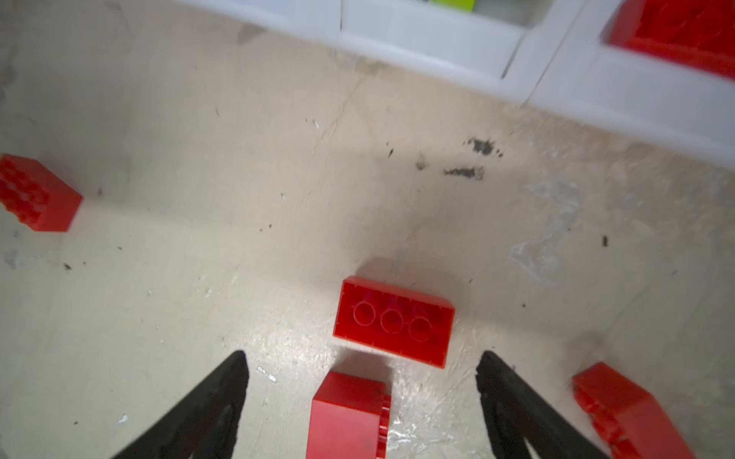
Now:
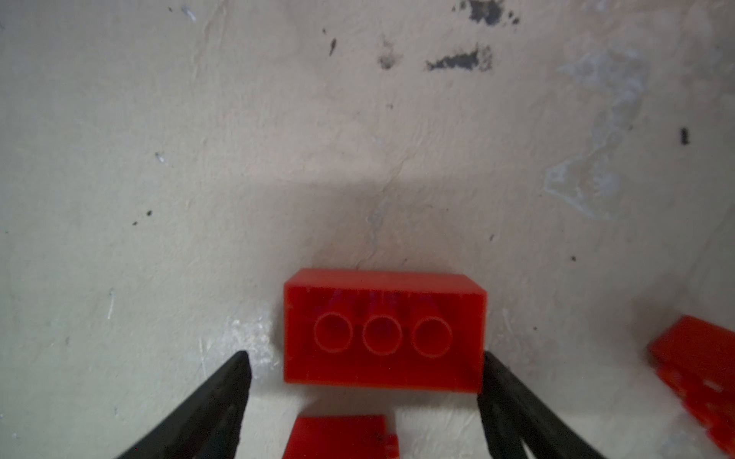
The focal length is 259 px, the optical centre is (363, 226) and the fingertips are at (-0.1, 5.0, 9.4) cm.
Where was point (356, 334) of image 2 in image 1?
[377, 318]
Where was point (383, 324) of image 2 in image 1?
[393, 316]
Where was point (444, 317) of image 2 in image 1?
[429, 319]
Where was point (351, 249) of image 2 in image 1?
[382, 270]
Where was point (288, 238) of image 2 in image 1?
[345, 256]
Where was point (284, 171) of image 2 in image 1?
[350, 216]
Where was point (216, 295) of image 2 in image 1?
[297, 281]
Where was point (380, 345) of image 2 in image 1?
[389, 327]
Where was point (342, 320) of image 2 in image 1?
[371, 308]
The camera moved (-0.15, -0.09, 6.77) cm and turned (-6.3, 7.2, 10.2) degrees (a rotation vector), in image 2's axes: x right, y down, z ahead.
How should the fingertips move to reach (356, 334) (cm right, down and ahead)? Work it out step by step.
Same point in image 1: (377, 318)
Lens distortion: small
Without the rotation = (377, 318) rotated by (6.3, -7.2, -10.2) degrees = (358, 286)
Disparity in y = 286 - 334 = -48 px
Pixels from centre = 286 - 226 = 60 px
Depth = (focal length * move down - pixels from centre * move ahead) / disparity = (259 * (-0.09) - 60 * 6.77) / (-48) = (-23.31 - 406.2) / (-48) = -429.51 / (-48) = 8.9 cm
Right of the camera ~ -0.2 cm
Down from the camera ~ 3.5 cm
Offset = (right, down, depth) - fingertips = (-0.2, 3.5, 8.9) - (-0.1, 5.0, 9.4) = (-0.1, -1.5, -0.5) cm
Between the fingers? maybe
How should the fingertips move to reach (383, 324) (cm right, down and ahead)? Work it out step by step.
Same point in image 1: (393, 316)
Lens distortion: small, but non-square pixels can throw off triangulation
Depth ~ 8.8 cm
Right of the camera ~ 0.7 cm
Down from the camera ~ 3.1 cm
Offset = (right, down, depth) - fingertips = (0.7, 3.1, 8.8) - (-0.1, 5.0, 9.4) = (0.8, -1.9, -0.6) cm
Between the fingers? no
